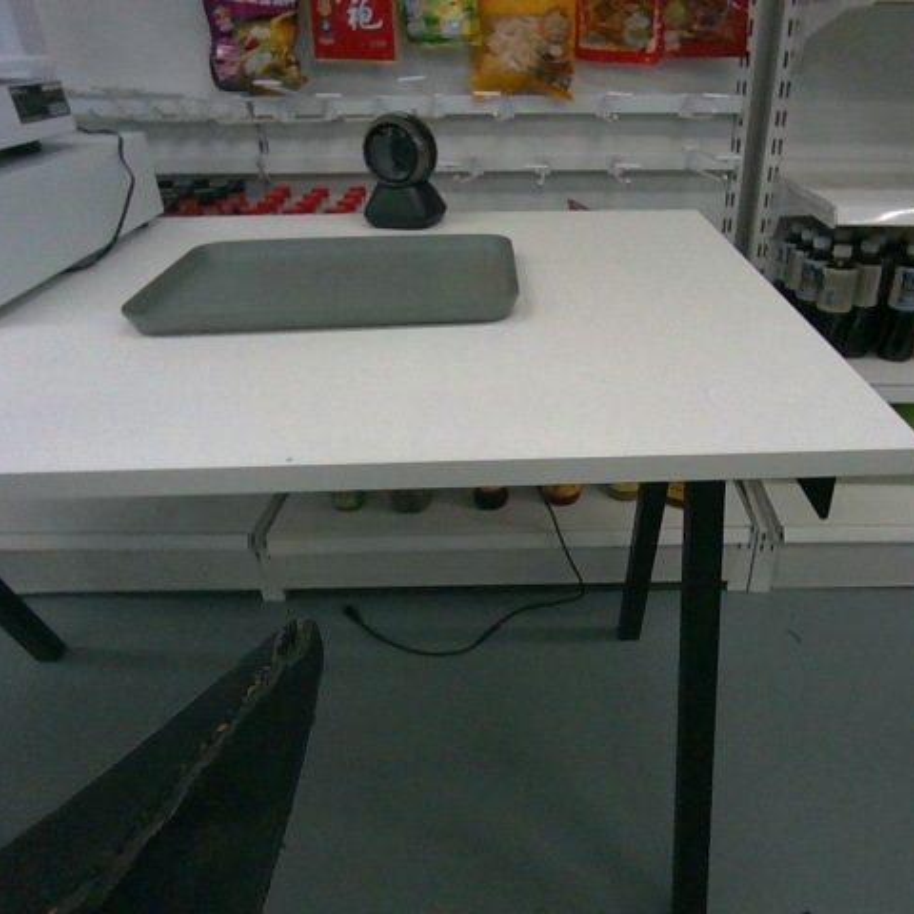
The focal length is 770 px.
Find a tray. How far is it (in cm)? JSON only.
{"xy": [482, 286], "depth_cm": 76.1}
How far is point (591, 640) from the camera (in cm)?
137.3
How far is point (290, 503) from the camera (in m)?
1.478
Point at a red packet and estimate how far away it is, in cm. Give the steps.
Position in the image: (351, 29)
Edge pixels: (313, 30), (395, 30)
Size in the image = 395 - 313 = 82 px
True size ~ 14.0 cm
Distance = focal length * true size / size in the image = 770 * 14.0 / 82 = 131.5 cm
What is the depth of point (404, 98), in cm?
136.0
